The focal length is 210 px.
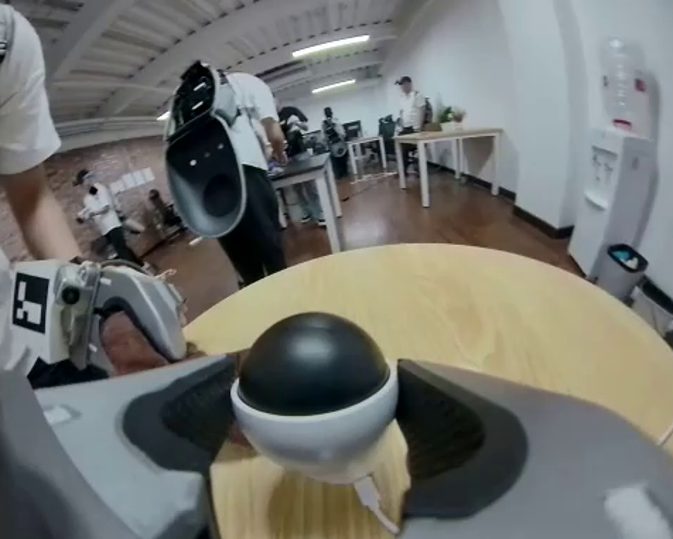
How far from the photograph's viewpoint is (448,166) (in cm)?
297.6

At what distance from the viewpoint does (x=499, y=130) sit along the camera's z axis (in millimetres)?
1627

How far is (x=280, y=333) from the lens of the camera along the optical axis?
8.0cm

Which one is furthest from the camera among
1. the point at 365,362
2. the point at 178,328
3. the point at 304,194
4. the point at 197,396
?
the point at 304,194

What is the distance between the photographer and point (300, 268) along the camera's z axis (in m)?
0.319

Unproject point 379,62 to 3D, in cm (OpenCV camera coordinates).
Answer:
(118.0, -501.8, 396.7)

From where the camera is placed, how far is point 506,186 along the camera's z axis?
185.4 centimetres

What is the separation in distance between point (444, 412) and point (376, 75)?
6668 mm

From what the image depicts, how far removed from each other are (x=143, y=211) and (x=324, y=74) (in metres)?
5.436

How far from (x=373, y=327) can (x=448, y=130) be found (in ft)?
8.383

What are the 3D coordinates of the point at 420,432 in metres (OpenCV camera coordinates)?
(0.035, 0.065, 0.073)

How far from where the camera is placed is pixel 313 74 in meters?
4.165

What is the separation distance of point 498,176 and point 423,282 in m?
2.552

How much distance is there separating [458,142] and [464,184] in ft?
2.038

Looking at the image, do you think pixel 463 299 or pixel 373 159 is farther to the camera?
pixel 373 159

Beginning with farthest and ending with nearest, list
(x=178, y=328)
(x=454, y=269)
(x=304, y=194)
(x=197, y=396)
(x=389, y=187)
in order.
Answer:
(x=389, y=187) → (x=304, y=194) → (x=454, y=269) → (x=178, y=328) → (x=197, y=396)

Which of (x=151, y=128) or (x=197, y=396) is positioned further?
(x=151, y=128)

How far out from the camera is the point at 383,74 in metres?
4.121

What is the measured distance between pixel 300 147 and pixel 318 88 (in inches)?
160.43

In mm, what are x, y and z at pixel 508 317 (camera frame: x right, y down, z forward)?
(160, 45, 172)

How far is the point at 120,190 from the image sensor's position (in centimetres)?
295.5

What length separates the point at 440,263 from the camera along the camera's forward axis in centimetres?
25.7

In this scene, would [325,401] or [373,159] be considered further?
[373,159]
